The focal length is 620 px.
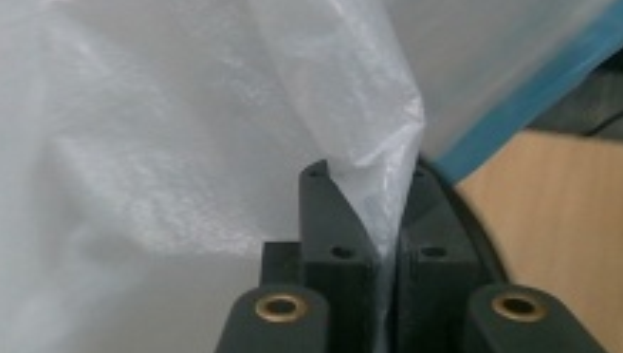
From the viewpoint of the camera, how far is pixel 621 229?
0.493m

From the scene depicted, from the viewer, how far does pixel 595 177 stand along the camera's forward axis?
0.533 meters

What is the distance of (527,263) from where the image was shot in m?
0.483

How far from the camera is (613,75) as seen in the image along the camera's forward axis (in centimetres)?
144.9

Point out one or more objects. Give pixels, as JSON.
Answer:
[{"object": "bag", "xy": [163, 101]}]

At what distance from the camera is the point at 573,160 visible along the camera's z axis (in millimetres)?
550

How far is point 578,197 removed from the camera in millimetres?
519
